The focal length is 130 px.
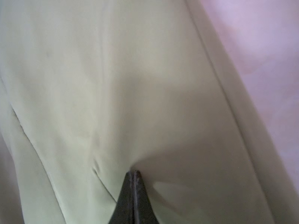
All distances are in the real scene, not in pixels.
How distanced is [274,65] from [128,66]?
3.09 inches

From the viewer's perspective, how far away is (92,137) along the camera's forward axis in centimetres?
10.4

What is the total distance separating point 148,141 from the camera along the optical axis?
9.1cm

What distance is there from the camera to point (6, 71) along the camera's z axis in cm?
14.2

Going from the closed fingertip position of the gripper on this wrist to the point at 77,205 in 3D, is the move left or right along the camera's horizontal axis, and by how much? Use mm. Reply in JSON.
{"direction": "left", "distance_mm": 59}

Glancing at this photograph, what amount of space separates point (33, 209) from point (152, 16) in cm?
23.0

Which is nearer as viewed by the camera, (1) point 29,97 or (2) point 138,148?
(2) point 138,148

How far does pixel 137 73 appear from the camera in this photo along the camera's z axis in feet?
0.286

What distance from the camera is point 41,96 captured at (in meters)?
0.127

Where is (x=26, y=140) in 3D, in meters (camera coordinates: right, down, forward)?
(-0.151, 0.033, 0.137)

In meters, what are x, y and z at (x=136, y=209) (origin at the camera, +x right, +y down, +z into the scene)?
(-0.007, 0.046, 0.064)

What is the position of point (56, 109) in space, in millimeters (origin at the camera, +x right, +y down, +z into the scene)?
(-98, -3, 121)

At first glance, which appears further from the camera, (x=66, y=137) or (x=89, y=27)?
(x=66, y=137)

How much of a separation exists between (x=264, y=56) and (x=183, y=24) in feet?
0.145

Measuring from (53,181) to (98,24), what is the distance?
0.499ft

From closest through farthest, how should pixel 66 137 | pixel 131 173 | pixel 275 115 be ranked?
pixel 275 115, pixel 131 173, pixel 66 137

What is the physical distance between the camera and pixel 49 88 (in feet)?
0.404

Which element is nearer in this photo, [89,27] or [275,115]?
[275,115]

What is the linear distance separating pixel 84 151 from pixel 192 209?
0.306 ft

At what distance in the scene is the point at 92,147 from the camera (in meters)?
0.104

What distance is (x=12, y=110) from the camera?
0.141 meters

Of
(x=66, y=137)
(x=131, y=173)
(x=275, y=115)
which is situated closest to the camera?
(x=275, y=115)

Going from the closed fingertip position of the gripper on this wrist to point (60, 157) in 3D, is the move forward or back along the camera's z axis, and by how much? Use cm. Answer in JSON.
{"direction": "forward", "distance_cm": 2.5}

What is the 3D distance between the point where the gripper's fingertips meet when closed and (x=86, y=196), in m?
0.057

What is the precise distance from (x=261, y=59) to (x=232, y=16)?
0.086 ft

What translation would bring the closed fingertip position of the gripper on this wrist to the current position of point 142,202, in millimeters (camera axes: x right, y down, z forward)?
(7, -4, -29)

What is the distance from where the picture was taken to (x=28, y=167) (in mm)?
137
